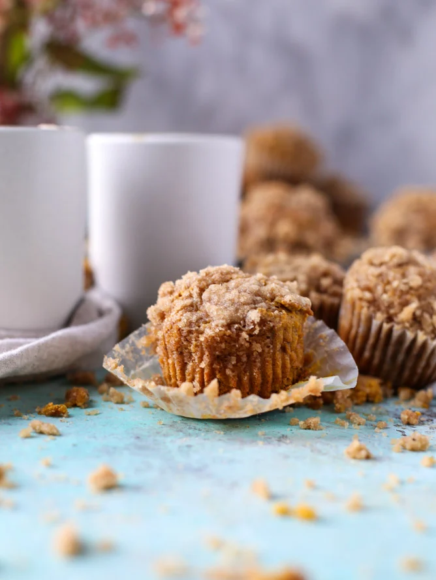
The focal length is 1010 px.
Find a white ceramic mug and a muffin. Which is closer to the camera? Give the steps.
White ceramic mug: pixel (160, 210), depth ~ 52.5 cm
Muffin: pixel (229, 332), depth ~ 41.6 cm
Depths: 41.6 < 52.5
Closer to the camera: muffin
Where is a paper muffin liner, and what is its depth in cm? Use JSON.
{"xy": [232, 404], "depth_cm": 41.1}
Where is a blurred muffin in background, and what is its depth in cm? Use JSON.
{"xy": [287, 221], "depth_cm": 67.2}
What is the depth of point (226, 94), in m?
0.859
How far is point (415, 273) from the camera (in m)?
0.473
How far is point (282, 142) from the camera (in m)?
0.783
